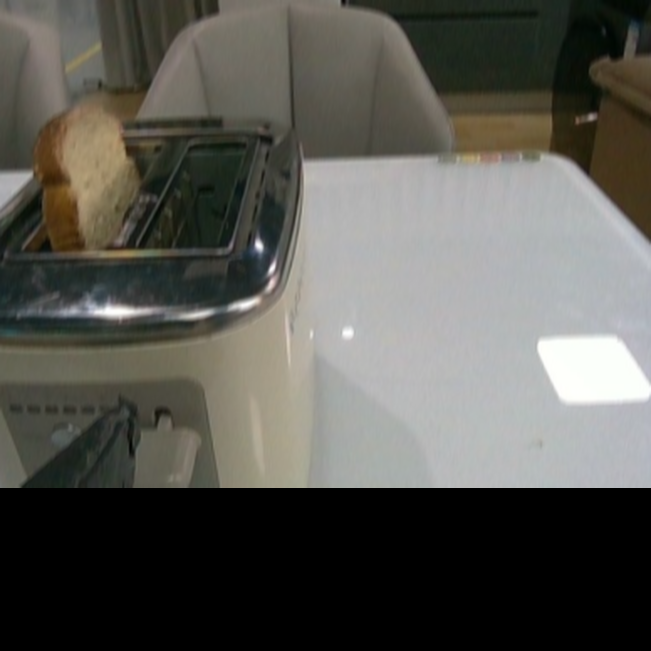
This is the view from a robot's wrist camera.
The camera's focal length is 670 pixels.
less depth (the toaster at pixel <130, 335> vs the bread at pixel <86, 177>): The toaster
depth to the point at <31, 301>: 26 centimeters
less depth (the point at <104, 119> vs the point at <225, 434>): The point at <225, 434>
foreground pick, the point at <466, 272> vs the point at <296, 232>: The point at <296, 232>
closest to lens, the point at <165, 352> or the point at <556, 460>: The point at <165, 352>
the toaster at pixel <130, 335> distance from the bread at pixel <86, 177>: 13 centimeters
